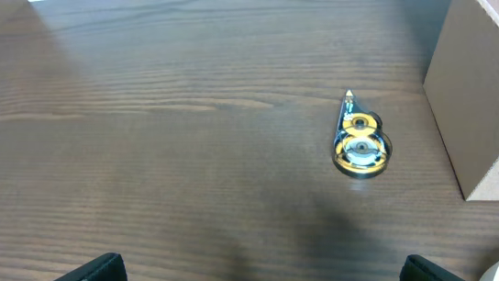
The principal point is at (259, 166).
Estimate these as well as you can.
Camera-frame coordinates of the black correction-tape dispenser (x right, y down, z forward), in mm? 85, -16, 245
